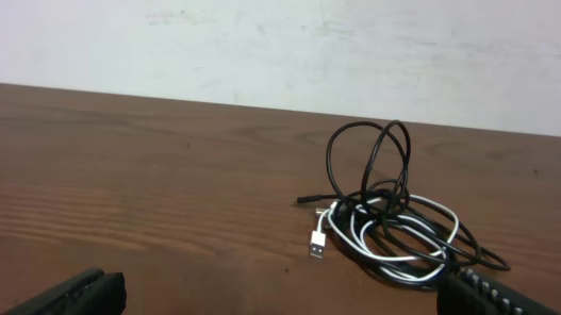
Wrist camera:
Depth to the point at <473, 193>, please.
The camera is 44.3 centimeters from the point at <473, 193>.
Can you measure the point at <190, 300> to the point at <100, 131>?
Around 31.9 centimeters.
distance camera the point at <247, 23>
I'd say 53.1 centimeters.
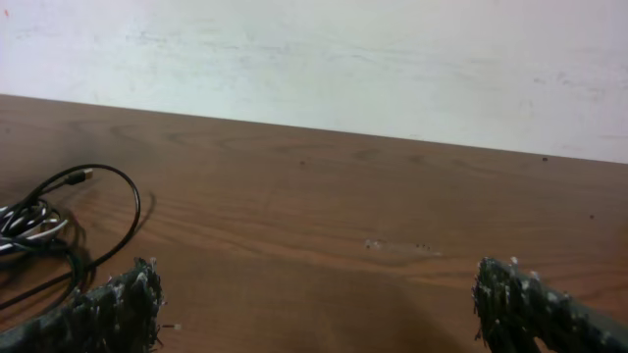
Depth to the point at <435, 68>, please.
The camera is 52.7 centimeters from the point at <435, 68>.
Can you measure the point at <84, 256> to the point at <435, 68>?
Around 54.6 centimeters.
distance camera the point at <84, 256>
I'd say 31.1 centimeters.
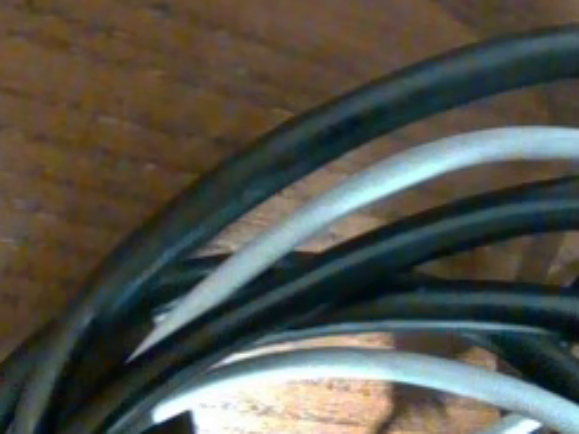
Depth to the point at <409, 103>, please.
The camera is 7.6 centimeters from the point at <409, 103>.
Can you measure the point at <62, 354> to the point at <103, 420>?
Around 0.8 centimeters.
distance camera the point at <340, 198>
I'd say 7.7 centimeters.
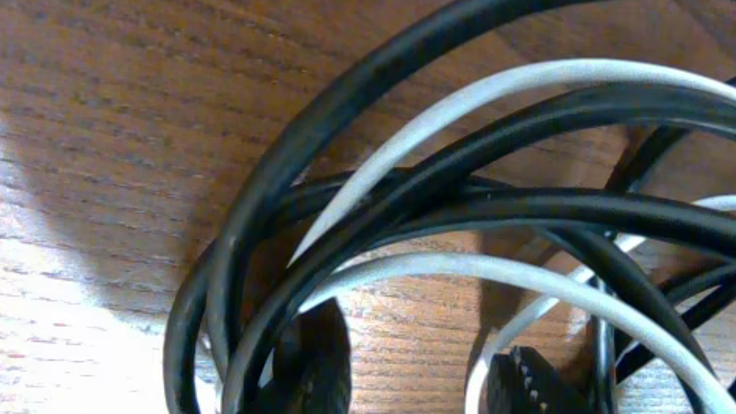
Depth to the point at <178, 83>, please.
The camera is 6.7 centimeters from the point at <178, 83>.
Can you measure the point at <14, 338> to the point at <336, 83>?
Around 6.1 centimeters.
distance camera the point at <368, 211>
I'd say 7.3 centimeters.
